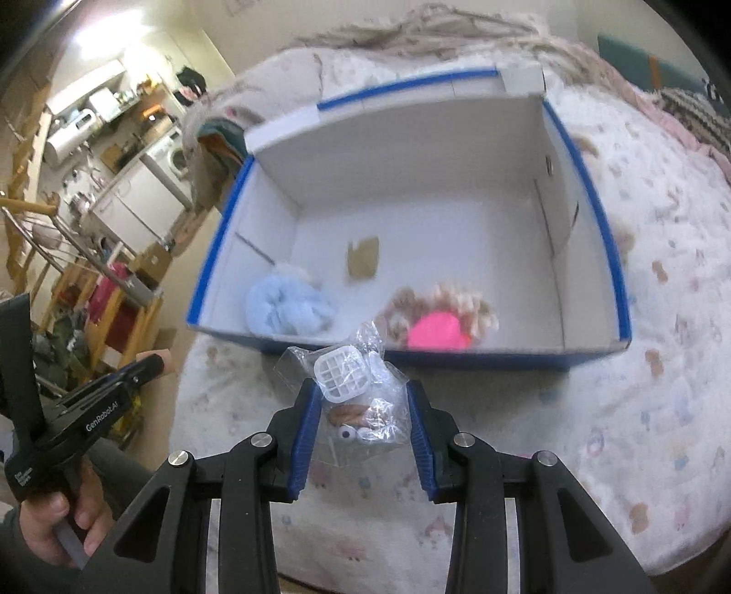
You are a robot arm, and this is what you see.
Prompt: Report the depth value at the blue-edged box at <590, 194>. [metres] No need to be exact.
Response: 0.12 metres.

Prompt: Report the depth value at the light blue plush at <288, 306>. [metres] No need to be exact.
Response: 0.26 metres.

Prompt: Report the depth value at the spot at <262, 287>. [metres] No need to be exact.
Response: 0.27 metres.

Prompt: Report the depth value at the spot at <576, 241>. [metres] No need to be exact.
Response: 0.17 metres.

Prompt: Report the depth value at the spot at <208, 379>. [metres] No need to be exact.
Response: 0.33 metres.

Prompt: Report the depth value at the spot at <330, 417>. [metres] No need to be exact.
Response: 0.12 metres.

